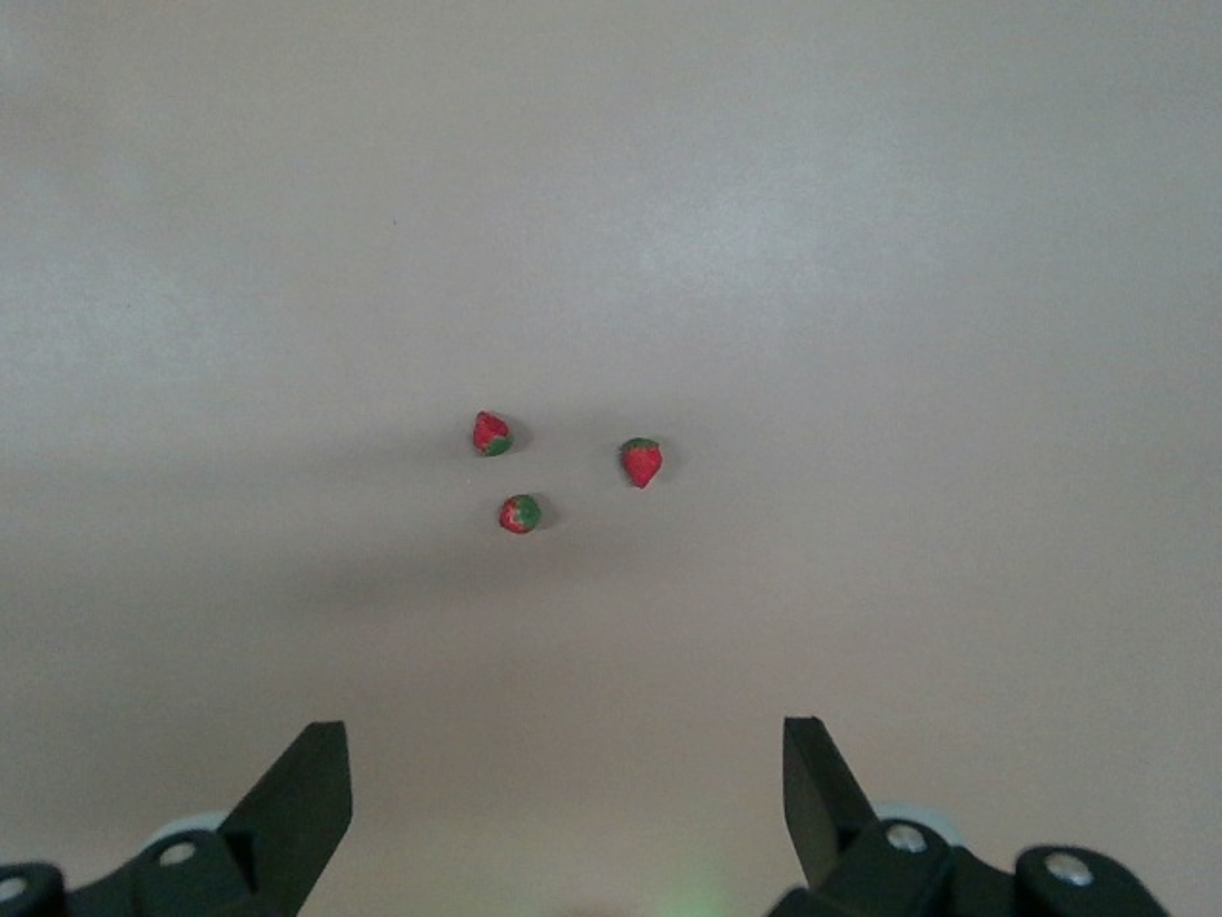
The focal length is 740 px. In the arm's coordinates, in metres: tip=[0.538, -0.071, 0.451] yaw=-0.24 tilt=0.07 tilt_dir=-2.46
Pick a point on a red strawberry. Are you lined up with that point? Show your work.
Red strawberry: pixel (638, 453)
Going straight down, the gripper lands at: (622, 436)
Gap right in the picture ≈ 0.014 m
Gap up in the picture ≈ -0.010 m
Picture right, in the arm's axes = (cos(yaw), sin(yaw)) = (cos(-0.24), sin(-0.24)) = (0.971, -0.238)
Picture up, in the arm's axes = (-sin(yaw), cos(yaw)) = (0.238, 0.971)
Move = gap right · picture right + gap up · picture up = 0.014 · (0.971, -0.238) + (-0.010) · (0.238, 0.971) = (0.011, -0.013) m
Goal = tip + move = (0.538, -0.071) + (0.011, -0.013) = (0.549, -0.084) m
Length of the move = √(0.011² + (-0.013)²) = 0.017 m
Lined up (within 0.02 m)? 0.017 < 0.02, so yes
